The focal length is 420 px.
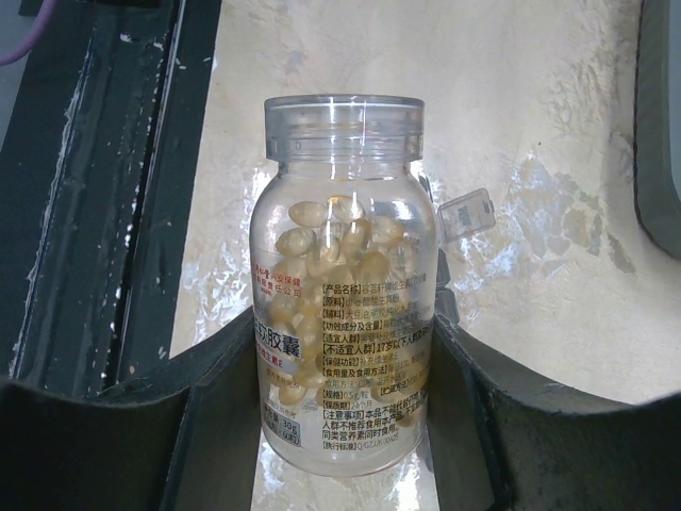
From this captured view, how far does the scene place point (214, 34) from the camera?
0.360 metres

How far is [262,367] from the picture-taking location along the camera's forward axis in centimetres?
10.9

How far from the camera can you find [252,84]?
0.347 meters

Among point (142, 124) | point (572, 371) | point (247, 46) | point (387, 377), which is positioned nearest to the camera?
point (387, 377)

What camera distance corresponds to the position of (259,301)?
10.6 cm

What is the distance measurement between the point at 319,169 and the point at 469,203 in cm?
22.0

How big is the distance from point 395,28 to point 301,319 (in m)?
0.347

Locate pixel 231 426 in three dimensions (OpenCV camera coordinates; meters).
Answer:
(-0.026, 0.037, 0.093)

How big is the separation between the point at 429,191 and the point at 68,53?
1.048 feet

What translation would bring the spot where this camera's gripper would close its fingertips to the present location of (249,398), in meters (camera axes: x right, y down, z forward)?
(-0.024, 0.017, -0.041)

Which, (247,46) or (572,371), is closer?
(572,371)

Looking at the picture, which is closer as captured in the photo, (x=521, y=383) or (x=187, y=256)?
(x=521, y=383)

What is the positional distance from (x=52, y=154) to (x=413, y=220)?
33.9 centimetres

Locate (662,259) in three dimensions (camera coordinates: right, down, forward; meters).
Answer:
(0.236, -0.002, 0.312)

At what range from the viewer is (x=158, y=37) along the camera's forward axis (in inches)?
13.99

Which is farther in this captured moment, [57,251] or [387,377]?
[57,251]

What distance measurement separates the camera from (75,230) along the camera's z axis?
12.15 inches

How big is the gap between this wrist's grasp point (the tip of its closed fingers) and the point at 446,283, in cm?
15.3

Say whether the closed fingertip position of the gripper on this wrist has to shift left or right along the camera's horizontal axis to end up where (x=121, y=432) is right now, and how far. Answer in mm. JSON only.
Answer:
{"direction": "left", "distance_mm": 26}

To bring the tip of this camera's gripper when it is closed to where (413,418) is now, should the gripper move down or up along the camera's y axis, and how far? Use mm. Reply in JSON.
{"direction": "down", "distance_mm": 24}

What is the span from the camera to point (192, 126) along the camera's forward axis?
339 mm

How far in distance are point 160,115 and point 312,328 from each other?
31.5 centimetres

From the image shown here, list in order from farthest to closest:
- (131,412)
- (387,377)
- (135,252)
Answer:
1. (135,252)
2. (387,377)
3. (131,412)

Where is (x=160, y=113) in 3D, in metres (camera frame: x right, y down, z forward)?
(-0.155, -0.122, 0.340)

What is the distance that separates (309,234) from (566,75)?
0.357 m

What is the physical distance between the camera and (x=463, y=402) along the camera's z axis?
9.0cm

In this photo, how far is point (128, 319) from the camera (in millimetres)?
301
